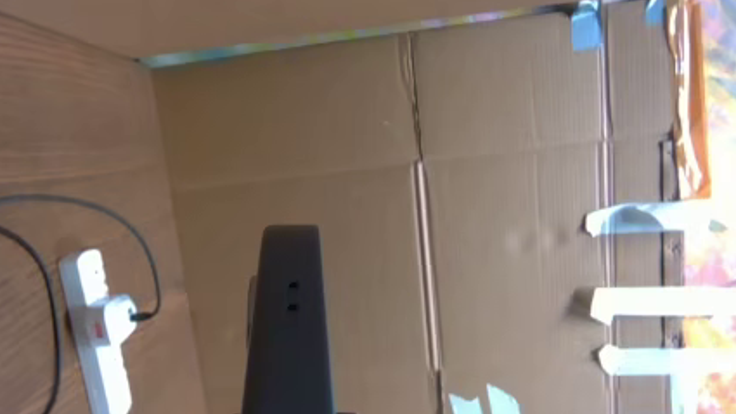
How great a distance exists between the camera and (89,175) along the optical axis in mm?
680

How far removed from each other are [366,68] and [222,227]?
37.1 centimetres

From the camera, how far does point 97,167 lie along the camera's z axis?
70.6 centimetres

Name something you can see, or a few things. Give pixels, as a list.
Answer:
- plug [137,312]

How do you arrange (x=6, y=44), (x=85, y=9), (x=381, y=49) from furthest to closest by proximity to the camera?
(x=381, y=49) > (x=85, y=9) > (x=6, y=44)

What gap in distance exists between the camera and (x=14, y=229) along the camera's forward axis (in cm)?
50.9

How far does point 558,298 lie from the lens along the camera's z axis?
1.02 meters

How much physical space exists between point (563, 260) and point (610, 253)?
0.08m

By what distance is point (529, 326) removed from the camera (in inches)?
40.20

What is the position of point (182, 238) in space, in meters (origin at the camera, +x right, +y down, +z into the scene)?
(-0.337, 0.056, 0.990)

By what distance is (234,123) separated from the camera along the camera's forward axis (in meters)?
0.97

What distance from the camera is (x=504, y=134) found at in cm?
98.3

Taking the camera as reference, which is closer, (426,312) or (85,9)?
(85,9)

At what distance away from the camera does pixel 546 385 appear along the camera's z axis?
1035 millimetres

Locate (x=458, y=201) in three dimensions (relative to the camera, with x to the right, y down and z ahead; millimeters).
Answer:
(150, -7, 992)

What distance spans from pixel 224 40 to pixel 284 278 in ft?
2.69

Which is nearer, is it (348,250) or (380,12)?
(380,12)
